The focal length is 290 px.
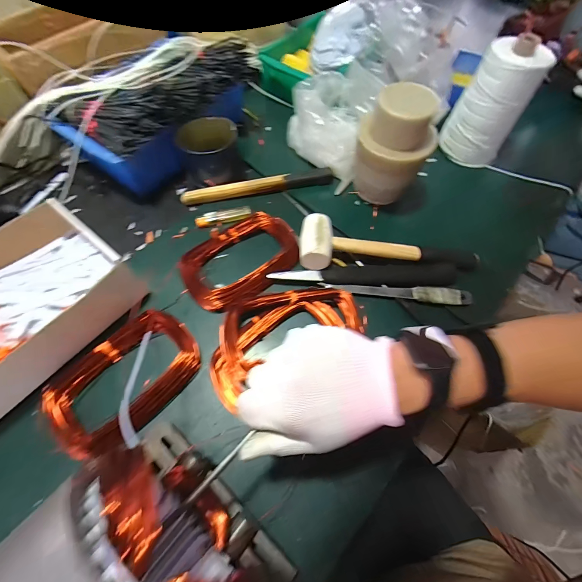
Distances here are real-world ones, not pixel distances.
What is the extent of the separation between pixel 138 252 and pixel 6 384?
226 millimetres

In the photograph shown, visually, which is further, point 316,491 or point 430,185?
point 430,185

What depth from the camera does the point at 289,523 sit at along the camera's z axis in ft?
0.984

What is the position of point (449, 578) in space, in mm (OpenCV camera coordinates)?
(187, 339, 340)

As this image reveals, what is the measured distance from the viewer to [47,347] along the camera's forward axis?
0.346 metres

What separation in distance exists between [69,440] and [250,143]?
0.561 metres

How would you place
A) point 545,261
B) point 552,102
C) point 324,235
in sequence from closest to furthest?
point 324,235, point 552,102, point 545,261

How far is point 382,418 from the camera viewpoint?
0.221 metres

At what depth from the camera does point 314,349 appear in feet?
0.818

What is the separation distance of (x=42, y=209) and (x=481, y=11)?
1497mm

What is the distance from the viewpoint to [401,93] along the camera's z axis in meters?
0.403

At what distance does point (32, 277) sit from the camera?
1.290 feet

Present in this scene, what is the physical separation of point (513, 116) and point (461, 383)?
51.3 cm

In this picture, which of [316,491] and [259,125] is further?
[259,125]

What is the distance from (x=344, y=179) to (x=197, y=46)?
0.342m

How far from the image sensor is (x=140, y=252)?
0.458m

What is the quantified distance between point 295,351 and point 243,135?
1.691 ft

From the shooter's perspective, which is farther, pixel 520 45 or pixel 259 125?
pixel 259 125

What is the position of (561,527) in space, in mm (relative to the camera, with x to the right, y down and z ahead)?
(886, 774, 946)

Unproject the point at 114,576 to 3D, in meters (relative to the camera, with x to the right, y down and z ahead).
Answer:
(-0.084, 0.136, 0.138)

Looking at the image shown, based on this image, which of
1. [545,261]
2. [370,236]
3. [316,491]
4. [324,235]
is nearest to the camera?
[316,491]

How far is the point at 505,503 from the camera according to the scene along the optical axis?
3.163 feet

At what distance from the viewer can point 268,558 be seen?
26.7cm
